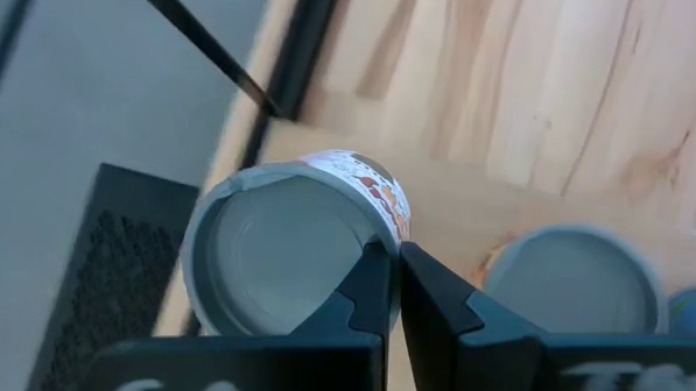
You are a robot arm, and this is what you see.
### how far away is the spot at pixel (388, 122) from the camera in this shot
20 cm

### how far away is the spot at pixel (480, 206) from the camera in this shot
19 cm

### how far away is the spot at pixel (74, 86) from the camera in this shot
91 cm

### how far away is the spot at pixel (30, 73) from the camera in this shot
94 cm

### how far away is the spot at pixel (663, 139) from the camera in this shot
18 cm

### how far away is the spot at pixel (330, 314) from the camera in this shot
6 cm

